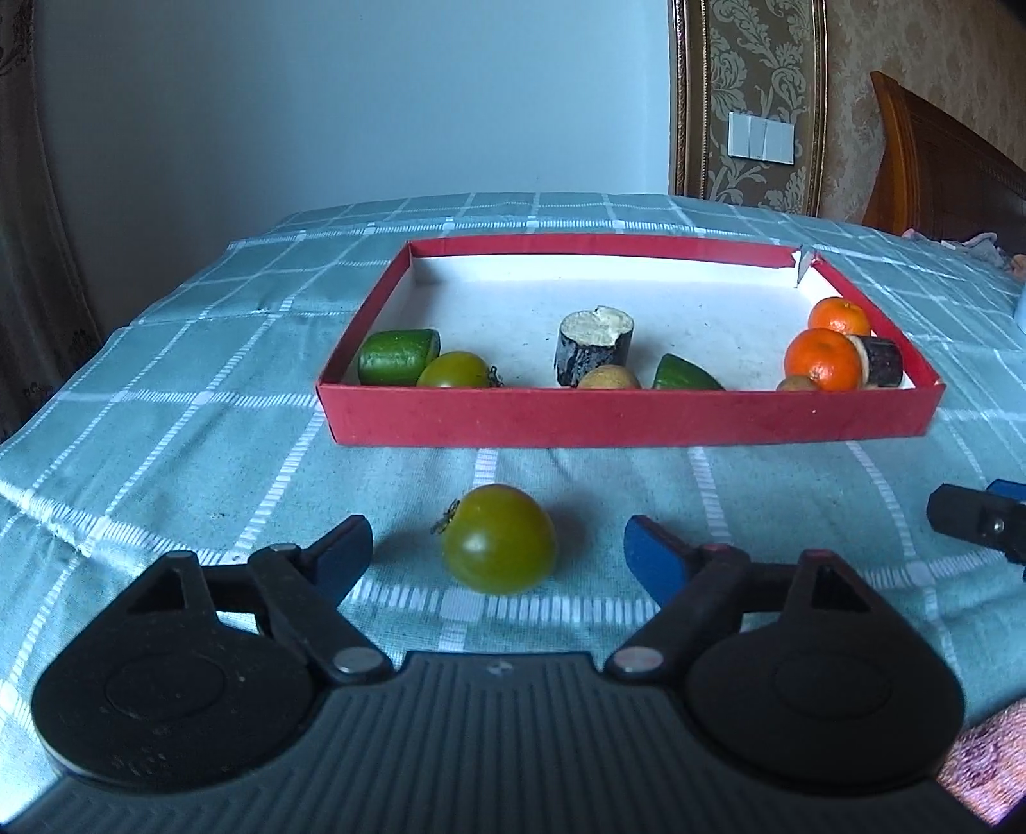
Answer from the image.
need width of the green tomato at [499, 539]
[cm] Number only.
3.4
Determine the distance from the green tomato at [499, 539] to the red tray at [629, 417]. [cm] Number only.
8.2
